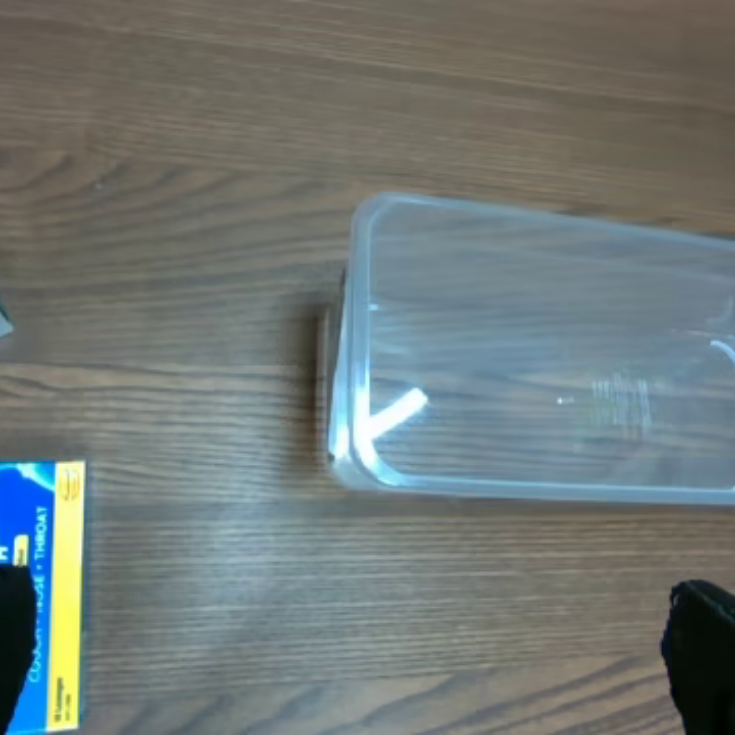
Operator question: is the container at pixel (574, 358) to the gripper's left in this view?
no

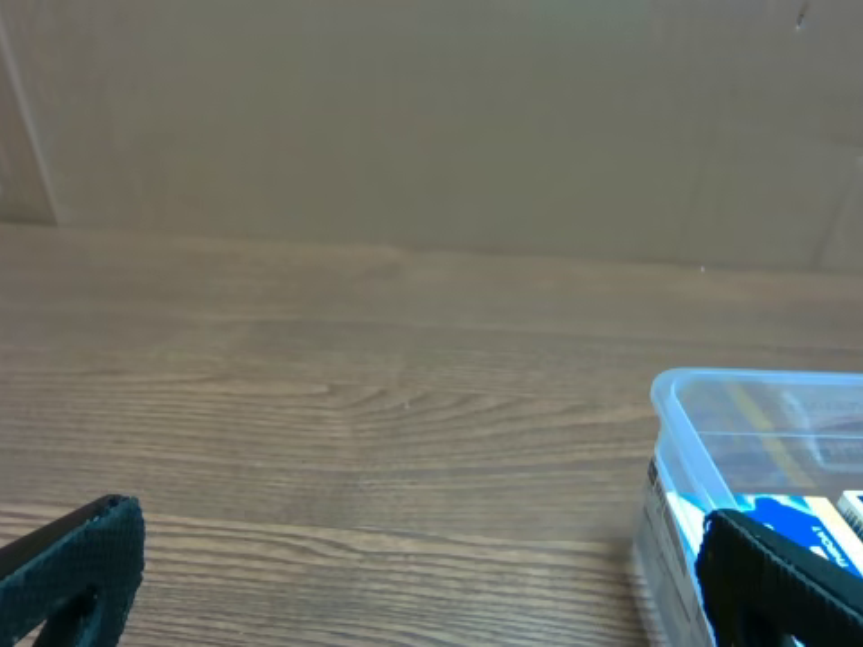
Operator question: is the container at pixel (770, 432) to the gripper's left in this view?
no

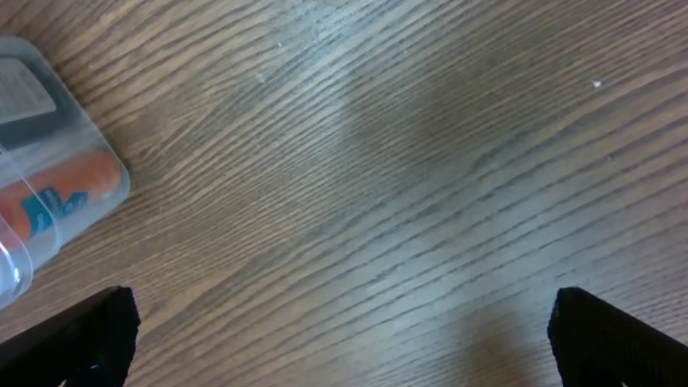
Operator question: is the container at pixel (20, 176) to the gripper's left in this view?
yes

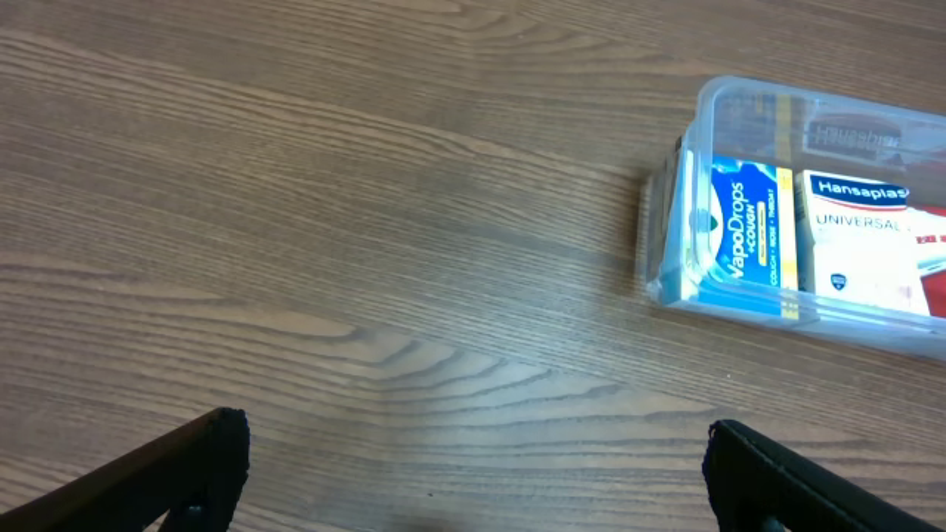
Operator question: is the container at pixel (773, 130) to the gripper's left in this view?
no

